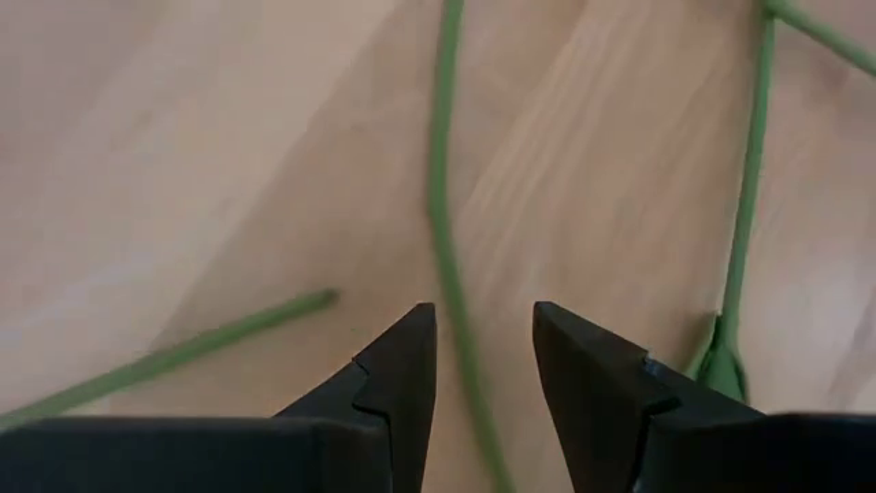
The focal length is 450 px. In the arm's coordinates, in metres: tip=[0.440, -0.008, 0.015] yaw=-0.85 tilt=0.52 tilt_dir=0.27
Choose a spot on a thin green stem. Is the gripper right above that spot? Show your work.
Thin green stem: at (441, 233)
Spot straight below the gripper: (464, 325)
Error right in the picture ≈ -0.007 m
Error up in the picture ≈ 0.025 m
Picture right, in the arm's axes = (cos(yaw), sin(yaw)) = (cos(-0.85), sin(-0.85)) = (0.660, -0.751)
Picture up, in the arm's axes = (-sin(yaw), cos(yaw)) = (0.751, 0.660)
Move = error right × picture right + error up × picture up = -0.007 × (0.660, -0.751) + 0.025 × (0.751, 0.660) = (0.014, 0.022) m
Target = tip + move = (0.440, -0.008) + (0.014, 0.022) = (0.454, 0.014) m
Length of the move = √(0.014² + 0.022²) = 0.026 m
Lined up (within 0.02 m)? 0.026 ≥ 0.02, so no
